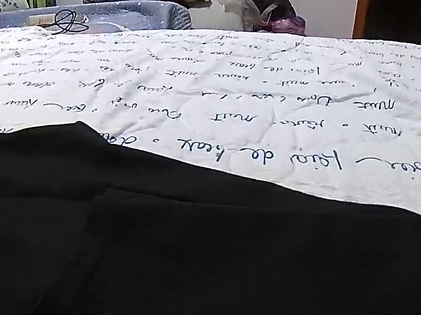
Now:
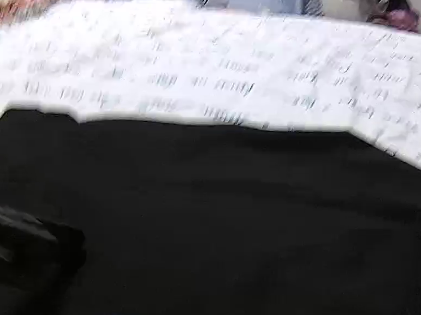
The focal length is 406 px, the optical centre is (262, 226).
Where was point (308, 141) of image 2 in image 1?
[31, 138]
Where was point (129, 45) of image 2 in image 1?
out of view
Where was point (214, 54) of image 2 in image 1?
[26, 75]
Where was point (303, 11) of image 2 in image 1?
[169, 26]
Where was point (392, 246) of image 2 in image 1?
[56, 223]
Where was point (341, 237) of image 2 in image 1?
[13, 220]
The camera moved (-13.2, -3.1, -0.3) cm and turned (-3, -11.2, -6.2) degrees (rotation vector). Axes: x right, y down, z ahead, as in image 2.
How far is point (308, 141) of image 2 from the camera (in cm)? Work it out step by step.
Match in image 1: (31, 138)
Lens distortion: too large to triangulate
Depth ≈ 26.7 cm
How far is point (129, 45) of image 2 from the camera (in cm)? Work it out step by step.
Match in image 1: out of view, so can't triangulate
Depth ≈ 51.0 cm
